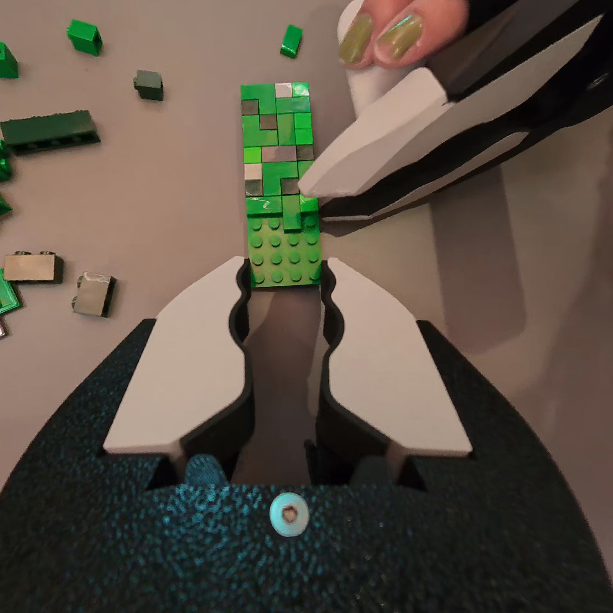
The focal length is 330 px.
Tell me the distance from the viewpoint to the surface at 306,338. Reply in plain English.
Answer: In this image, the depth of the surface at 306,338 is roughly 15.0 centimetres.
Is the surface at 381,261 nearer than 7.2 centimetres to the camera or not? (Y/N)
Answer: N
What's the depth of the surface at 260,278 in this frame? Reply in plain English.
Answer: Relative to the camera, the surface at 260,278 sits at a depth of 13.9 centimetres.
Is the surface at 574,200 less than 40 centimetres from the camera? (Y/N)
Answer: Y
